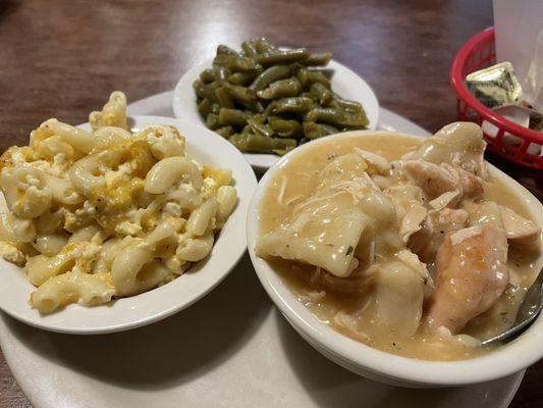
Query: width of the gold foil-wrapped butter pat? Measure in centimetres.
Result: 3
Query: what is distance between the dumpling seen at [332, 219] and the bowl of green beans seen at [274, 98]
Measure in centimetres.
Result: 16
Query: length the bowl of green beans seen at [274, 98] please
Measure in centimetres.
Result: 13
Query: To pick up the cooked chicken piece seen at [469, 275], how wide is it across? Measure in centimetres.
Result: 3
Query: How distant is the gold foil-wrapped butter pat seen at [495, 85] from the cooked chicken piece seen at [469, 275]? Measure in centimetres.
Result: 17
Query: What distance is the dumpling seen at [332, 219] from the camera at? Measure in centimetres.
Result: 30
